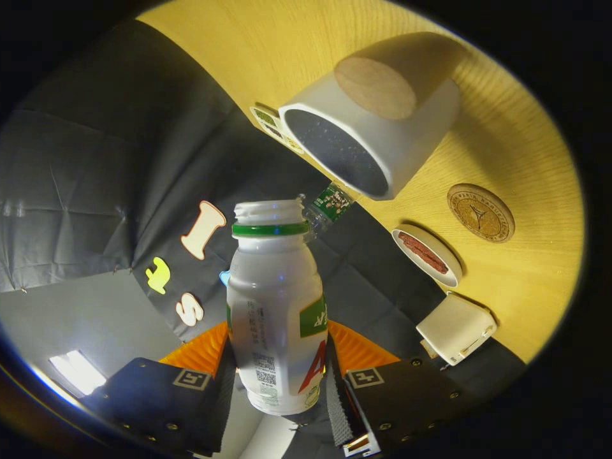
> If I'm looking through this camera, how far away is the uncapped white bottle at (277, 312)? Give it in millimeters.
83
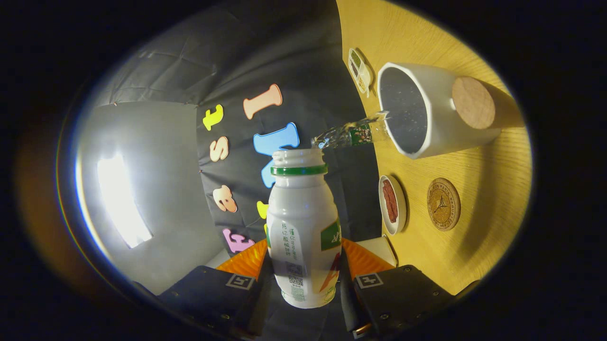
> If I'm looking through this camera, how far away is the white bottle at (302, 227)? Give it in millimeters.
85
